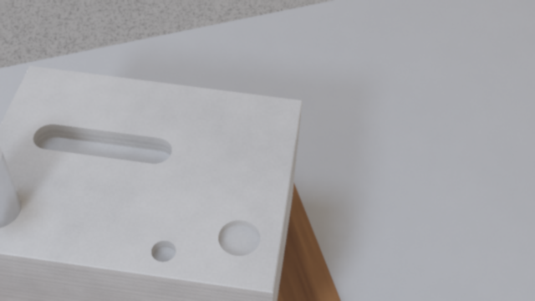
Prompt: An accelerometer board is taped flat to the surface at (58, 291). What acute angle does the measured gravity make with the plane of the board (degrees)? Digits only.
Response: 0

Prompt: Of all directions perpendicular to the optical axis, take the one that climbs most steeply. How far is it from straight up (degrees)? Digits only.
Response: 51

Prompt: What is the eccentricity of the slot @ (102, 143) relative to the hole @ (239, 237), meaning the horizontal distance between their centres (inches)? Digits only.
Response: 3

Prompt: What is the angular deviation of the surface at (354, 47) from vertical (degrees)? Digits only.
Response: 90

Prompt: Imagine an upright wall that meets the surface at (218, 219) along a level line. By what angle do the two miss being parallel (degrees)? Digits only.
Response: 90

